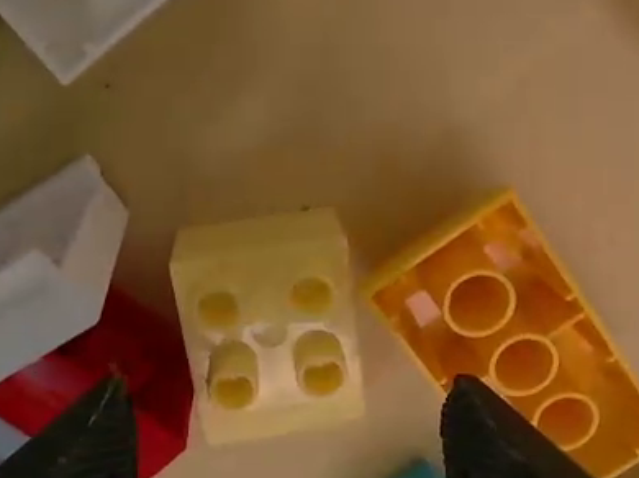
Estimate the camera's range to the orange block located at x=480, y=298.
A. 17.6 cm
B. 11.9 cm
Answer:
B. 11.9 cm
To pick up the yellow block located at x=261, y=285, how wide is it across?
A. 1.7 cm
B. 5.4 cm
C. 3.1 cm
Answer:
C. 3.1 cm
